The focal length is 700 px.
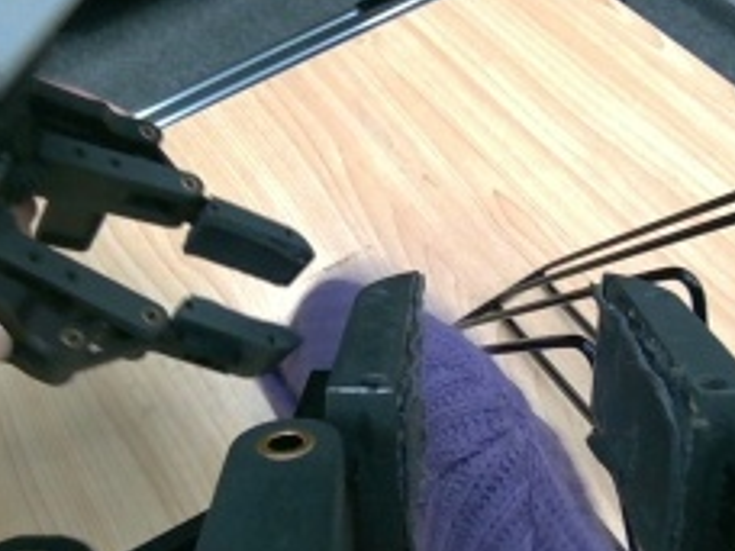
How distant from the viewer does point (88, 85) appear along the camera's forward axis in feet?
4.498

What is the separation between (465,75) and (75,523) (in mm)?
333

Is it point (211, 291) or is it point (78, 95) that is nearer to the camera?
point (78, 95)

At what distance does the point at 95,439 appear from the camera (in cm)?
34.4

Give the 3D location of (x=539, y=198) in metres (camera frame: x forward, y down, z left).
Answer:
(0.395, -0.045, -0.100)

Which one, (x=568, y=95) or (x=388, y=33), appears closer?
(x=568, y=95)

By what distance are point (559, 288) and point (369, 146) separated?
145mm

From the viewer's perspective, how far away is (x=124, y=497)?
12.91 inches

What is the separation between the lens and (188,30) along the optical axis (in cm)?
143.9

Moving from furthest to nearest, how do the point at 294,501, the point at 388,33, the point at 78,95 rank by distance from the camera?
the point at 388,33 → the point at 78,95 → the point at 294,501

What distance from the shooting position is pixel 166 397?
35.3 centimetres

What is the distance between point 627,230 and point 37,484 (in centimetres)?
32.1

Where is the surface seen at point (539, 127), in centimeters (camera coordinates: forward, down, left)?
(42.4, -9.2, -10.7)

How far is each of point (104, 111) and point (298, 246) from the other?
2.94 inches

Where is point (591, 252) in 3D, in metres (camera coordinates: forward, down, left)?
(0.371, -0.012, -0.123)

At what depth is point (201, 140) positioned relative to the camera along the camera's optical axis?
44.2 centimetres

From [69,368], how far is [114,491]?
0.157 m

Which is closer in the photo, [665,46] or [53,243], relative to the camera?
[53,243]

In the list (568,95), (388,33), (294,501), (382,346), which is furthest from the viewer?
(388,33)

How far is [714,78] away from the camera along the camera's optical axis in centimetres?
43.6

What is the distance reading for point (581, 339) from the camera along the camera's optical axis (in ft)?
1.114

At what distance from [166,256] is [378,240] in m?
0.117

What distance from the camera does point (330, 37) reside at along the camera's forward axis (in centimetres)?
141.0
